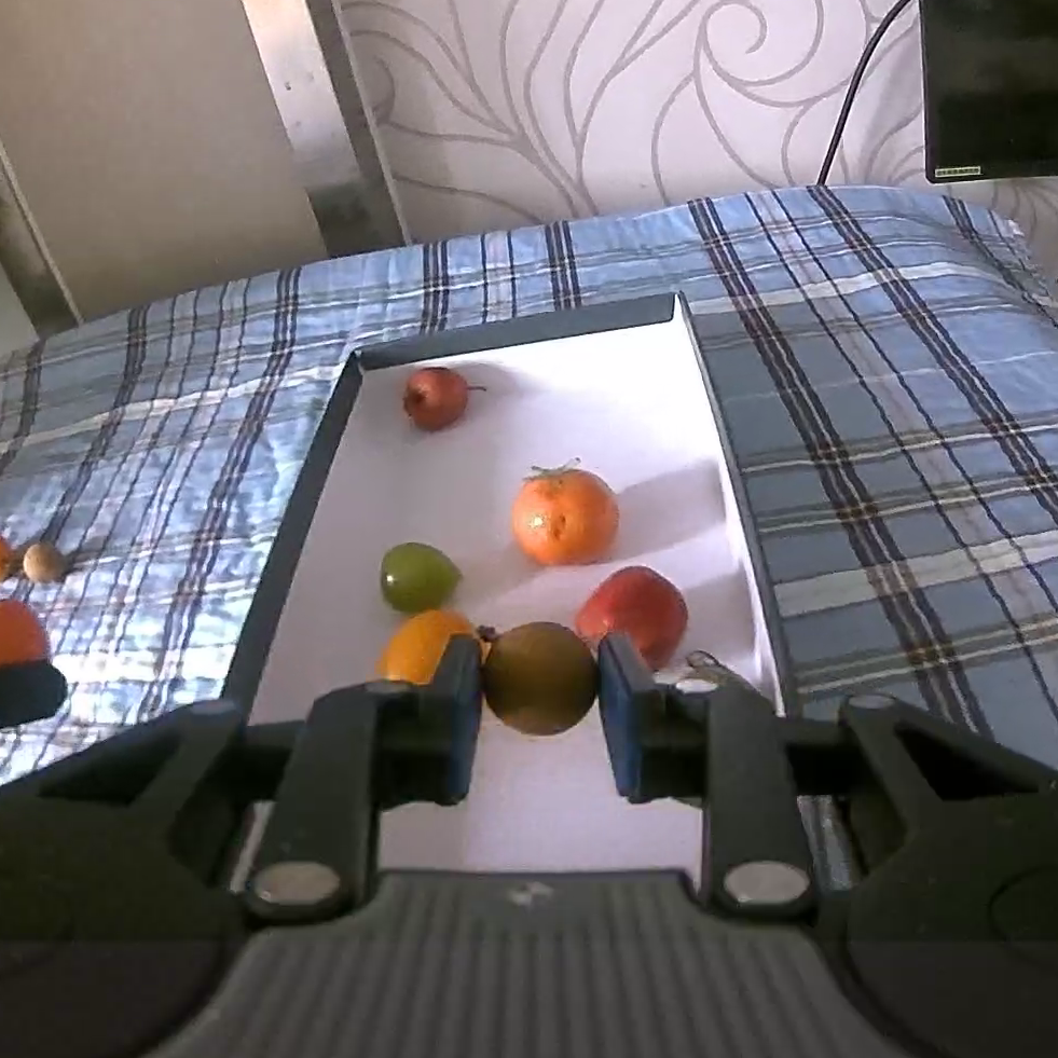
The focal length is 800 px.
Where the green fruit @ 415,579 currently is, that's where the large orange @ 565,511 should go; what's the move in the camera's left/right, up/down and forward/back directions? left 5.6 centimeters, then down 2.6 centimeters, then forward 0.3 centimeters
Looking at the frame, which way is the large orange @ 565,511 from the brown-green fruit @ 541,677, up or down? up
To end up at the brown-green fruit @ 541,677, does the green fruit @ 415,579 have to move farther from the camera or closer to it? closer
Assess: is the large orange @ 565,511 narrow enough for a finger spread of 8 centimeters? yep
